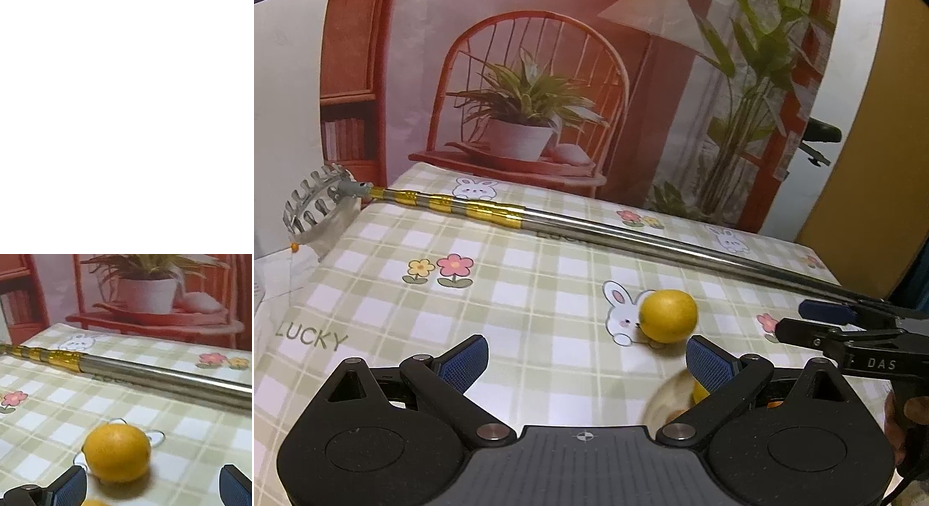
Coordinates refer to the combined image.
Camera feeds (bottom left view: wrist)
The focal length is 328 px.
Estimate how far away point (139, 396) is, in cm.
43.2
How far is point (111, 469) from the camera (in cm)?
28.4
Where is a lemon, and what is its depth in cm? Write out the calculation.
Pixel: (117, 453)
Opposite edges: (83, 453), (150, 453)
Apparent size = 150 − 83 = 67 px
True size ≈ 6.2 cm
Distance from the camera = focal length × true size ÷ apparent size = 328 × 6.2 ÷ 67 = 30.4 cm
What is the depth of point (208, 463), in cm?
31.8
